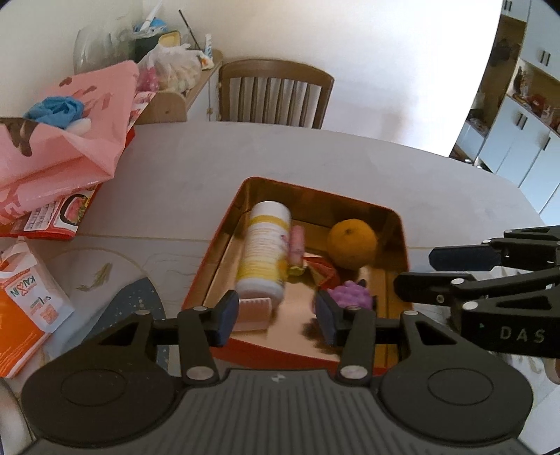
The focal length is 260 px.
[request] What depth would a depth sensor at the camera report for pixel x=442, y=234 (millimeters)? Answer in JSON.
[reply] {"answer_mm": 352}
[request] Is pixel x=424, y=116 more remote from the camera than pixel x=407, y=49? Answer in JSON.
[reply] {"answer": true}
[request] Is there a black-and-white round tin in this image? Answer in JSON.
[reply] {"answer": false}
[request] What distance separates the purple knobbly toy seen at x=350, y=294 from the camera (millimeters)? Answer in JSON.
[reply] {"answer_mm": 211}
